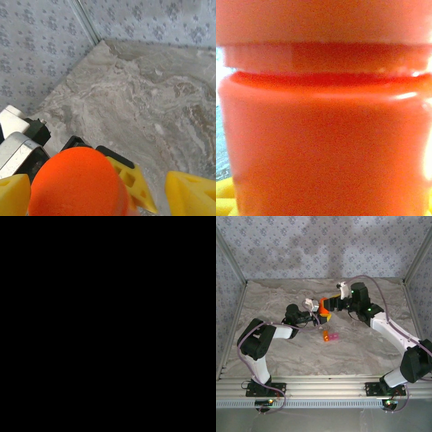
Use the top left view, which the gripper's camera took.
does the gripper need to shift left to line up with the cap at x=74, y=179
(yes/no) Yes
